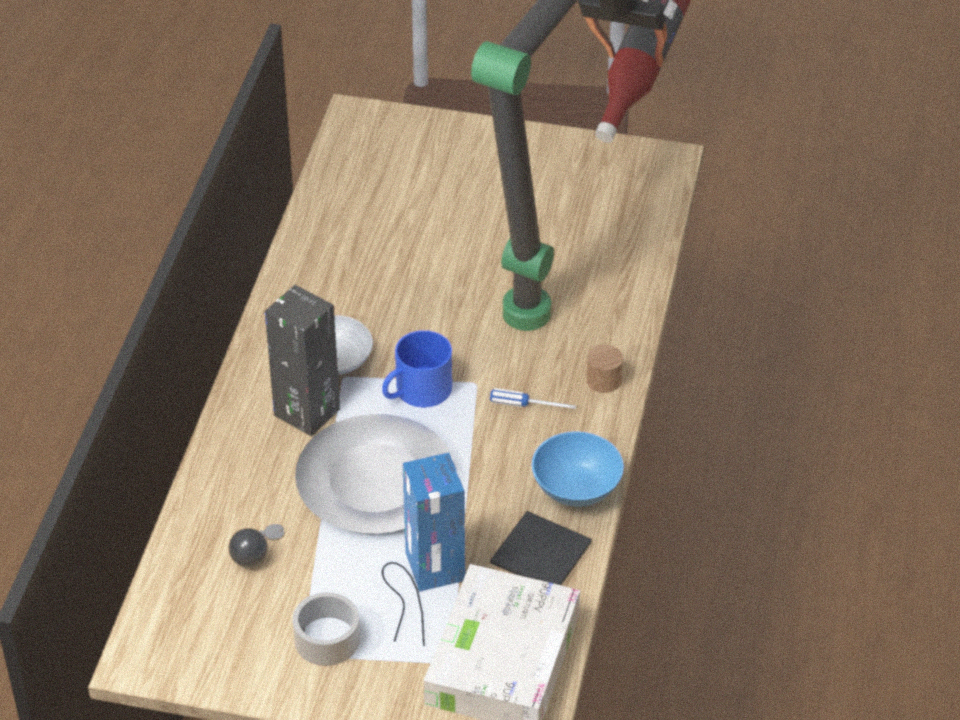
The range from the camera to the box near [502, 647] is 3.15 m.
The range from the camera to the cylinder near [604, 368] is 3.53 m.
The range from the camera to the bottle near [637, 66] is 3.72 m.
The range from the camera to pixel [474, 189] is 3.89 m.
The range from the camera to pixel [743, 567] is 4.31 m.
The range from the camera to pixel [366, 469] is 3.44 m.
